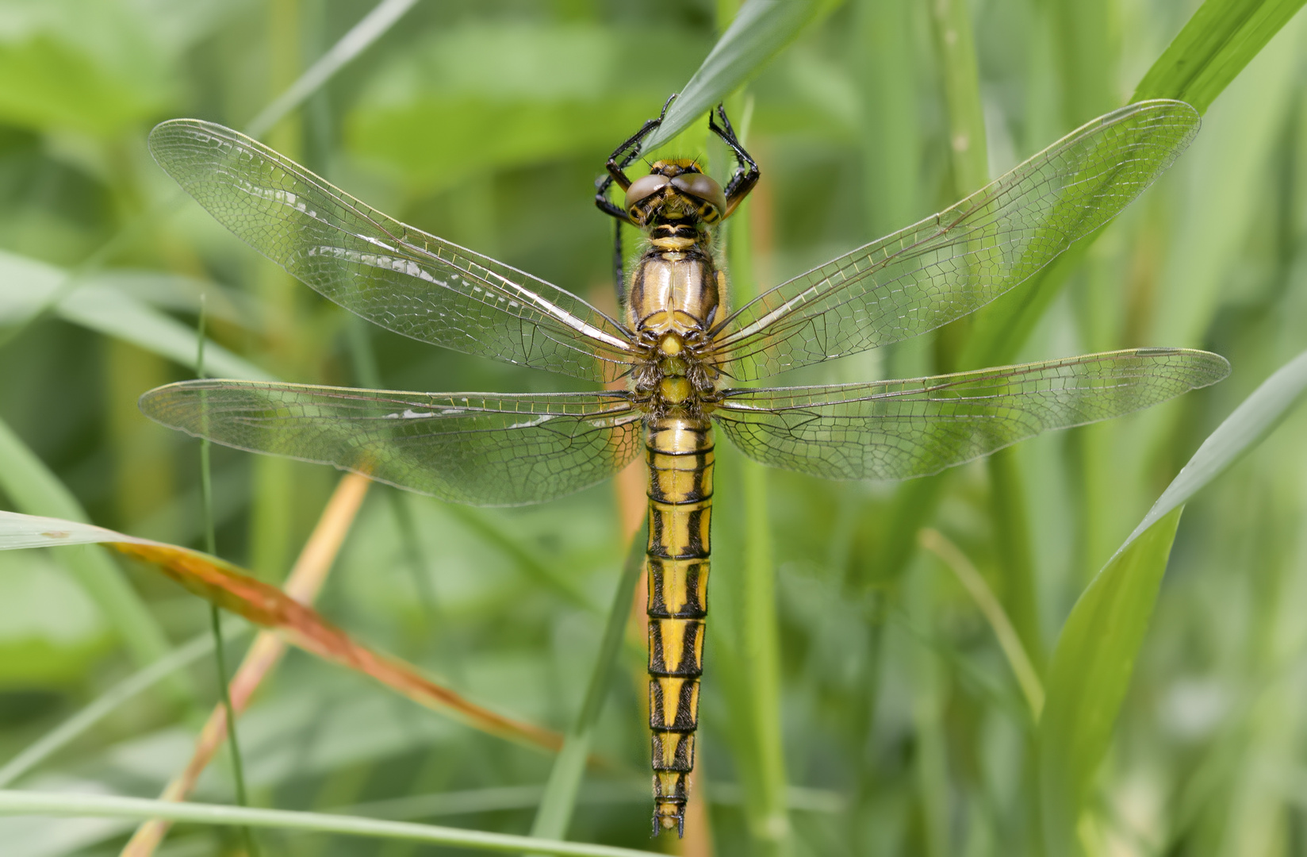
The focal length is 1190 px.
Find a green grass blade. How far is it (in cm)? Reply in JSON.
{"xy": [591, 704], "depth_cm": 8.0}
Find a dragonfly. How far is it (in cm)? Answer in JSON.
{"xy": [673, 352], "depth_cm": 9.5}
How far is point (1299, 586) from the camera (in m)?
0.106
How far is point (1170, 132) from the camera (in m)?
0.073
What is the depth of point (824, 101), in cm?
11.9
